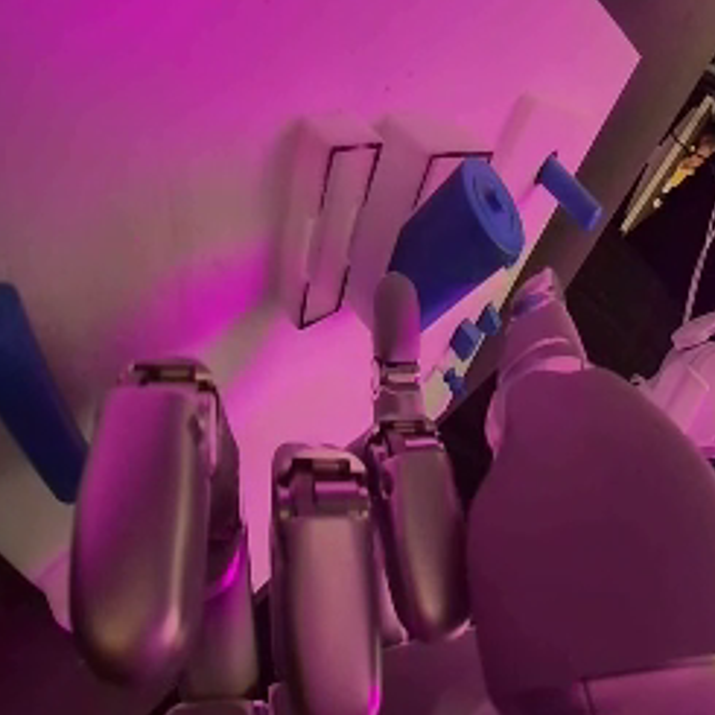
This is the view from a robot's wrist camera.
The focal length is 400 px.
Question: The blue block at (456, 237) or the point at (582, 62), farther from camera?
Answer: point at (582, 62)

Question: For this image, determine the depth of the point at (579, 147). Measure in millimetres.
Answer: 241

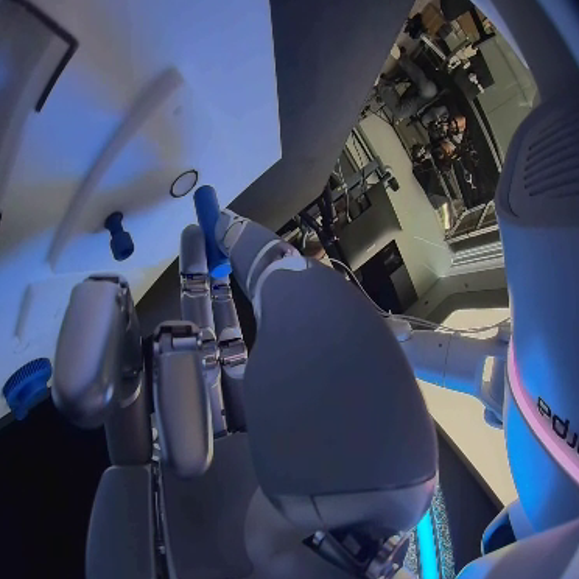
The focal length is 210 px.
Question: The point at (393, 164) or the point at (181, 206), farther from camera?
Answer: point at (393, 164)

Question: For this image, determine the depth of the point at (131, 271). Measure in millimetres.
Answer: 160

